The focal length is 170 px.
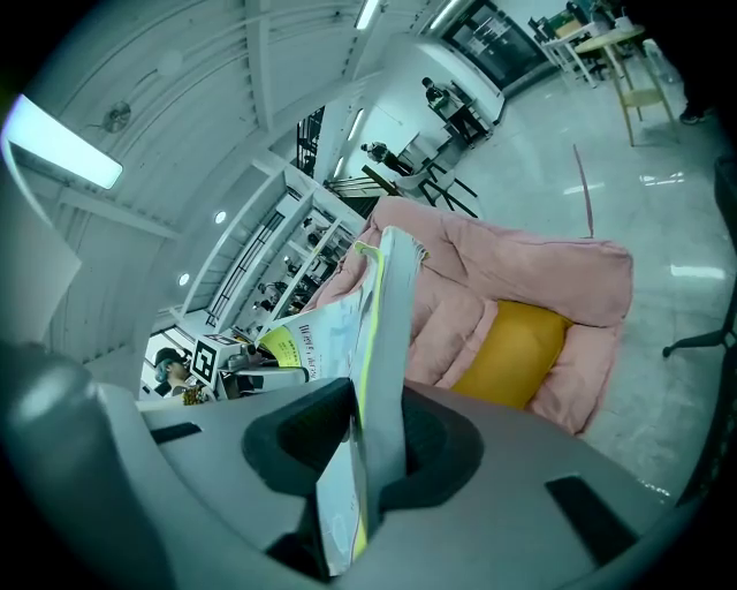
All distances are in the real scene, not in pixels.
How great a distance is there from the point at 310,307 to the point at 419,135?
505.1 cm

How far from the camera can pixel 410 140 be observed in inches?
143.68

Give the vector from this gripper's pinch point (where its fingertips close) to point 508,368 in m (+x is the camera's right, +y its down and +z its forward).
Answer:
(0.306, 0.109, 0.183)

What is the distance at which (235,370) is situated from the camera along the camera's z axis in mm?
206

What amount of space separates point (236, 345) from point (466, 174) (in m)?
3.389

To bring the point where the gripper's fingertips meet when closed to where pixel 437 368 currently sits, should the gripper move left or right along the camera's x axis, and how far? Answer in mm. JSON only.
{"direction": "right", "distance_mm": 229}

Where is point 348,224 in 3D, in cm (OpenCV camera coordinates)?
(-24.8, -92.3, 228.0)

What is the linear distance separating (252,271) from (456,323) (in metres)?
1.772

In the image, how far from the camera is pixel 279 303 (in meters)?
1.651

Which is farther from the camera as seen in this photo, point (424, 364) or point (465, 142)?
point (465, 142)

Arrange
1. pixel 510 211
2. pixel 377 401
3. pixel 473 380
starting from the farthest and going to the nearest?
pixel 510 211 → pixel 473 380 → pixel 377 401

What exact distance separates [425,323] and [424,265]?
7.79 inches

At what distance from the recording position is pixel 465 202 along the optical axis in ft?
6.364

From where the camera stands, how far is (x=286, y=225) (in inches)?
64.72

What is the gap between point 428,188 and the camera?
1580mm

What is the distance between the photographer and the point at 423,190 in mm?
1523

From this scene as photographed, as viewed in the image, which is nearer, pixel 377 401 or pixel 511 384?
pixel 377 401

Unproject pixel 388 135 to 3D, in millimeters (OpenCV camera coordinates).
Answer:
(605, -4262, 3779)

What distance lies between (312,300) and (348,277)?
0.572 feet

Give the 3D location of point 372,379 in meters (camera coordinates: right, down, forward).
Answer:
(0.003, 0.047, 0.087)

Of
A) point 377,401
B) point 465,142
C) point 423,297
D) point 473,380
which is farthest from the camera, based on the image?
point 465,142

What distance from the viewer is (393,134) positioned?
12.112ft

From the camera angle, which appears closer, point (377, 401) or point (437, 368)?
point (377, 401)

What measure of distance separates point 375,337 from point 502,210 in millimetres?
1891

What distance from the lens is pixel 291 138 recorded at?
430.8 cm

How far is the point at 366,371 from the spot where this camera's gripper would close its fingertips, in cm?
2.2

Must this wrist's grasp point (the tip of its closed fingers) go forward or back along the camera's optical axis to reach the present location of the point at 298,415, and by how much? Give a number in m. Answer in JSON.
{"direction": "back", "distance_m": 0.040}
